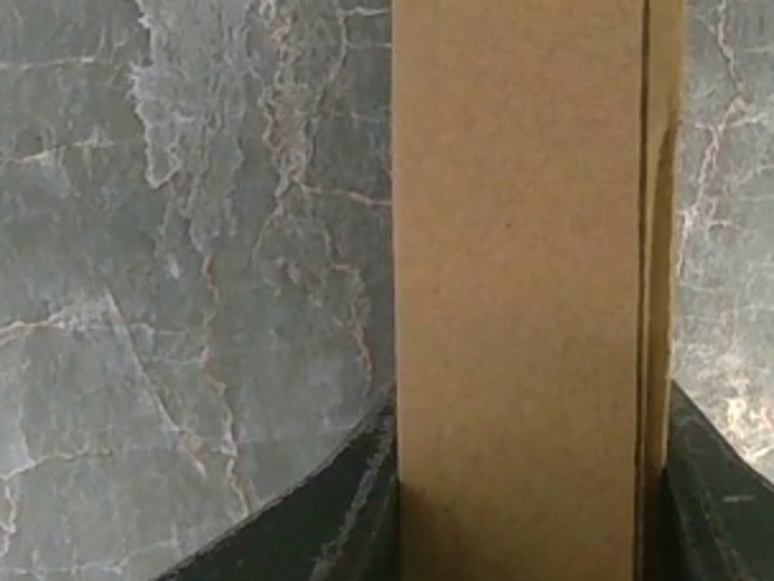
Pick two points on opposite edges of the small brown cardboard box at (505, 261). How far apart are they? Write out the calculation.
Actual span ≈ 2.6 cm
Edges: (395, 261), (670, 261)
Span in the image = 670 − 395 = 275 px
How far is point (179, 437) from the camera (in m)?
0.19
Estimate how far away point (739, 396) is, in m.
0.19
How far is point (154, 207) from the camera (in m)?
0.18
